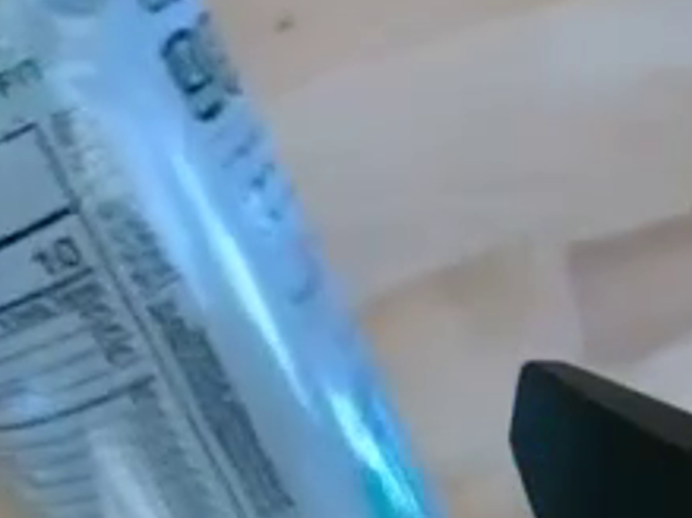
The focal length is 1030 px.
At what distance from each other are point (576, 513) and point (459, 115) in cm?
12.1

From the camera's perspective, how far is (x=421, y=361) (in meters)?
0.210

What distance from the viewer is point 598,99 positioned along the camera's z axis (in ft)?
0.758

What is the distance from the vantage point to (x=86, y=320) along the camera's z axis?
11.4 cm

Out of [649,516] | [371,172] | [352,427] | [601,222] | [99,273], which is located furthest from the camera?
[601,222]

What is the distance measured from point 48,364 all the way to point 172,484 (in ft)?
0.069

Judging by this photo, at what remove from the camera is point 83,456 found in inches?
4.76

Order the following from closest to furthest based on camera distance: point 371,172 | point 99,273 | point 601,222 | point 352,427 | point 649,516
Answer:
point 649,516 → point 99,273 → point 352,427 → point 371,172 → point 601,222

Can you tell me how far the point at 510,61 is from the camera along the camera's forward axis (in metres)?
0.217

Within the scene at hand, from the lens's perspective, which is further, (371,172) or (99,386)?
(371,172)

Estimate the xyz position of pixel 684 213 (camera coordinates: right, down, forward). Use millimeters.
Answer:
(73, -10, 248)

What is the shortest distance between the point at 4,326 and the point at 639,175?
16.3 cm

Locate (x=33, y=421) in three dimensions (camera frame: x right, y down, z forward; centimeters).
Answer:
(-3.8, 2.0, 12.0)

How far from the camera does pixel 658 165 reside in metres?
0.243

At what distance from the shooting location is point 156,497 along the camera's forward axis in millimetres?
123

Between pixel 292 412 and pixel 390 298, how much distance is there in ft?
0.262

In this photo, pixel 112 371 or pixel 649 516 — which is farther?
pixel 112 371

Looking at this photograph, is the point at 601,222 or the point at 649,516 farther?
the point at 601,222

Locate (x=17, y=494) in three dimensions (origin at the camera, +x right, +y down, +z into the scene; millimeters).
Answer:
(-43, 31, 129)

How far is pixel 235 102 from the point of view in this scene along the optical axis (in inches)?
4.89

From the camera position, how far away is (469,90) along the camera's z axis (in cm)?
21.1

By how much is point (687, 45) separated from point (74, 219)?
174 mm
